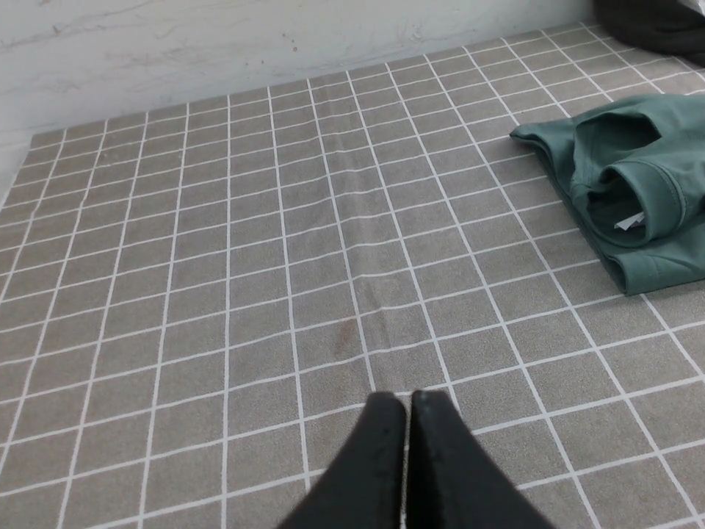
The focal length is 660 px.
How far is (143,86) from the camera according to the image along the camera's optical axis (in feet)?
2.65

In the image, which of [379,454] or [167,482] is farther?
[167,482]

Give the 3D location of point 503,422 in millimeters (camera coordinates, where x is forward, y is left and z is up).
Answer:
(384, -89, -93)

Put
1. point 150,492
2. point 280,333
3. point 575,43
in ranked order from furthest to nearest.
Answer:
point 575,43, point 280,333, point 150,492

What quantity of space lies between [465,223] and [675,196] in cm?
16.0

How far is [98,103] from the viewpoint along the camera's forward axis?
0.81m

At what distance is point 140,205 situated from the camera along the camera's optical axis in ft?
2.13

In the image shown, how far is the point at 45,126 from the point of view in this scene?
0.83 metres

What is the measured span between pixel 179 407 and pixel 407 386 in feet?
0.49

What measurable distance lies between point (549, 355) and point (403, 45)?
510 millimetres

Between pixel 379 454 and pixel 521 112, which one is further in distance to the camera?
pixel 521 112

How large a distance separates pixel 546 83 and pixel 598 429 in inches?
17.15

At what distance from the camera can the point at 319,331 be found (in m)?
0.47

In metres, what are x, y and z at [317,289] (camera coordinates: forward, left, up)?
(0.504, 0.026, -0.019)

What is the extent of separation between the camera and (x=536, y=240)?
0.50 metres

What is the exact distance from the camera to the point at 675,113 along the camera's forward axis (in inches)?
21.00

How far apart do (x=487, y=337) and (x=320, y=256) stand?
0.16m

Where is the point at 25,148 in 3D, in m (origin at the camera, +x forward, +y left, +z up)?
(0.787, 0.372, 0.133)

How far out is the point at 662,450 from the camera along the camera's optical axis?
0.35 meters

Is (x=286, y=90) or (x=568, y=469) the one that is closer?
(x=568, y=469)

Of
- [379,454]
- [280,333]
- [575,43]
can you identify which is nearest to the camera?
[379,454]

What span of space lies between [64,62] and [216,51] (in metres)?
0.17

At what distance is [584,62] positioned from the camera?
712 millimetres
